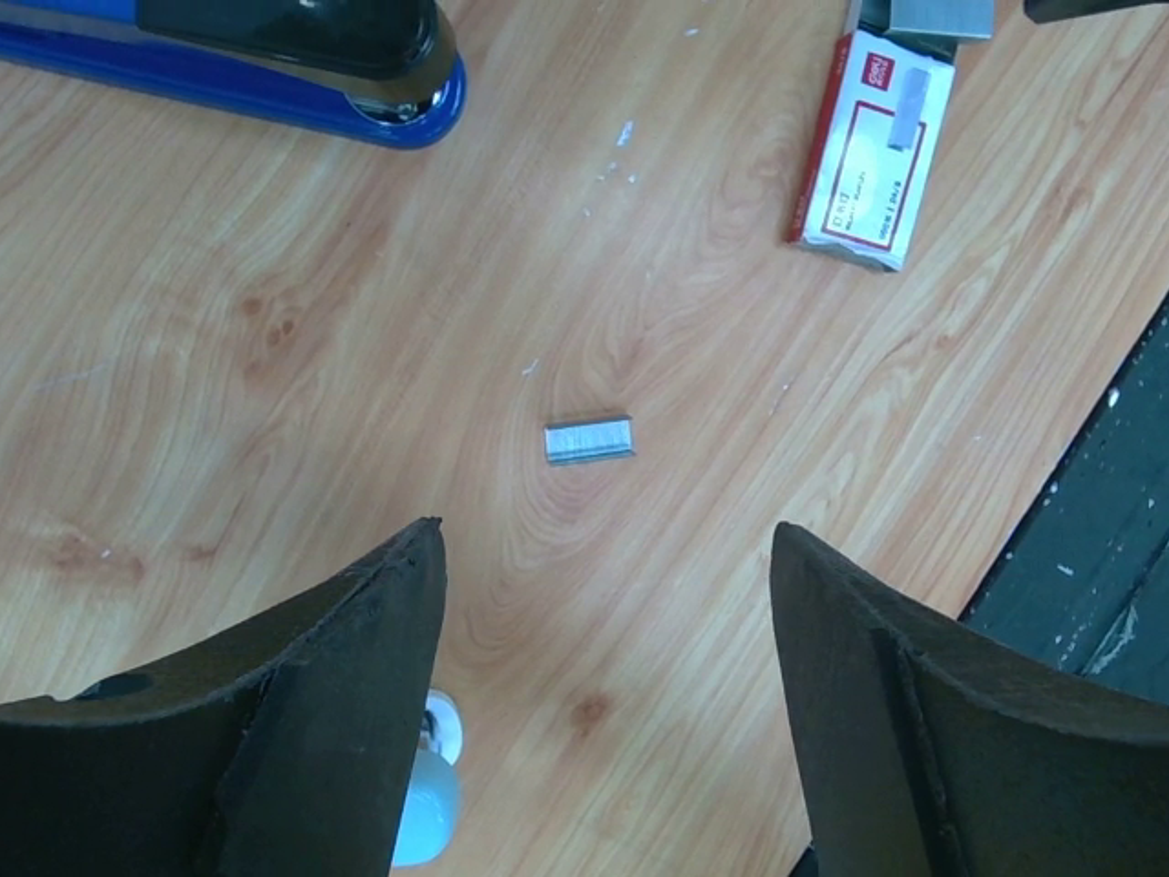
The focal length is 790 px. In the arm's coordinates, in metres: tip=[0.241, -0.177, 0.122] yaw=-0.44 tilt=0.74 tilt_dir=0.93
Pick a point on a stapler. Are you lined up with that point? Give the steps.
Stapler: at (344, 68)
Going straight down, the gripper lands at: (541, 441)
Error right in the image ≈ -0.051 m
Error up in the image ≈ 0.096 m
Image right, in the arm's axes = (cos(yaw), sin(yaw)) = (cos(-0.44), sin(-0.44)) = (0.905, -0.426)
Image up, in the arm's axes = (-sin(yaw), cos(yaw)) = (0.426, 0.905)
Move = error right · image right + error up · image up = -0.051 · (0.905, -0.426) + 0.096 · (0.426, 0.905) = (-0.005, 0.109) m
Target = tip + move = (0.241, -0.177) + (-0.005, 0.109) = (0.236, -0.068) m
Length of the move = √((-0.005)² + 0.109²) = 0.109 m
Lined up (within 0.02 m)? 0.109 ≥ 0.02, so no
